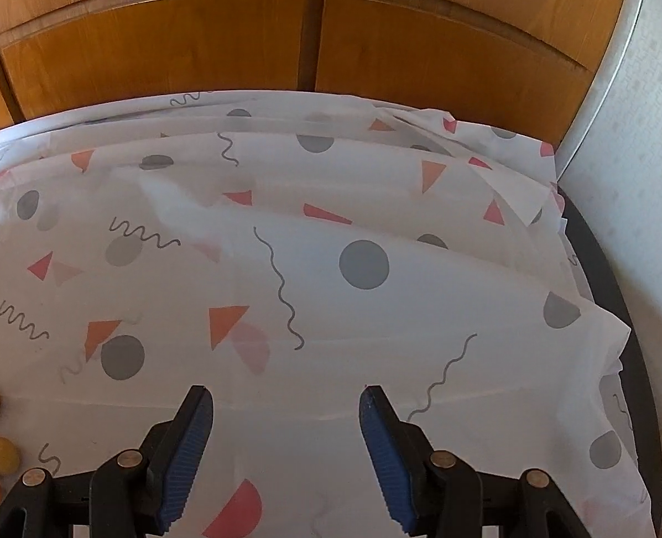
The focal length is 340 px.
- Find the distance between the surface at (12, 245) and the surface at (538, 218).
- Somewhere around 504 mm.
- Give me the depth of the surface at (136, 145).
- Its depth is about 244 mm.
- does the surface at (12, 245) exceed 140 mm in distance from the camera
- Yep
